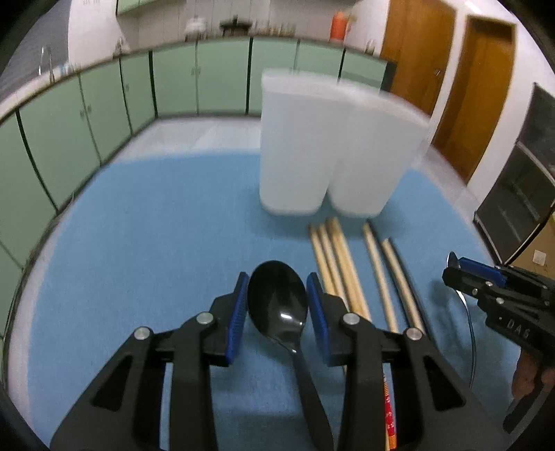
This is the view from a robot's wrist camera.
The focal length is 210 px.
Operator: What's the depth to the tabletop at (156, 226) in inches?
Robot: 7.6 in.
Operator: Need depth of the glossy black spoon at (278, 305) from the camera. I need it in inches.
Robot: 4.3 in.
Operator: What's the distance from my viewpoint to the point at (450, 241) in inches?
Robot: 8.6 in.
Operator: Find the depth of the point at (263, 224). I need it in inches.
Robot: 8.2 in.
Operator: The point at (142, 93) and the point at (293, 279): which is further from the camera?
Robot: The point at (142, 93).
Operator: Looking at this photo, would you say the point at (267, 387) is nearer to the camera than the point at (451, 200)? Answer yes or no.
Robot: Yes.
